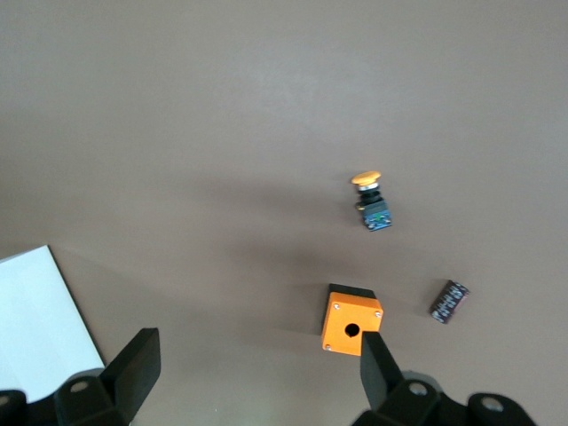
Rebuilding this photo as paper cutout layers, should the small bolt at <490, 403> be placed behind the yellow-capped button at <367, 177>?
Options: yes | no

no

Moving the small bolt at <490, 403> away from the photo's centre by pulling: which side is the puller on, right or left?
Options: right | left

right

